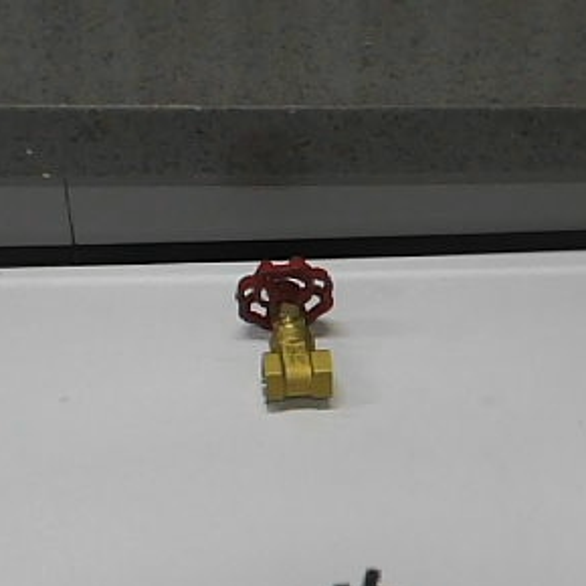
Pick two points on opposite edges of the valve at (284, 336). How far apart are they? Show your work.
Real size ≈ 7.3 cm
Endpoints: (284, 263), (284, 399)
Size in the image = 399 - 263 = 136 px
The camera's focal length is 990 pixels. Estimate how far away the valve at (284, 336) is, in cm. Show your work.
Depth = focal length * real size / size in the image = 990 * 7.3 / 136 = 53.1 cm
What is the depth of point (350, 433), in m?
0.488
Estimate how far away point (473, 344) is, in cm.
54.6
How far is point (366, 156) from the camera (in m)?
0.556
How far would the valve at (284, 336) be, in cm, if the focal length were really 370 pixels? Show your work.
Depth = focal length * real size / size in the image = 370 * 7.3 / 136 = 19.9 cm
